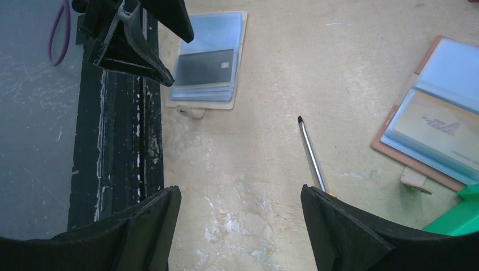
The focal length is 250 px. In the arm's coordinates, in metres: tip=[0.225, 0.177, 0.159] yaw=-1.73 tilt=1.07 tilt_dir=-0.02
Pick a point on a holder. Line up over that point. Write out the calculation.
Holder: pixel (209, 62)
Spot straight below the gripper: (272, 190)
Error right in the image ~ -0.082 m
Error up in the image ~ 0.177 m
Image right, in the arm's axes = (cos(yaw), sin(yaw)) = (cos(-1.73), sin(-1.73)) = (-0.159, -0.987)
Image up, in the arm's axes = (-sin(yaw), cos(yaw)) = (0.987, -0.159)
Move = error right * image right + error up * image up = -0.082 * (-0.159, -0.987) + 0.177 * (0.987, -0.159) = (0.188, 0.053) m
Target = tip + move = (0.225, 0.177) + (0.188, 0.053) = (0.413, 0.230) m
Length of the move = sqrt(0.188**2 + 0.053**2) = 0.195 m
Lined up before moving (within 0.02 m)? 0.195 >= 0.02, so no
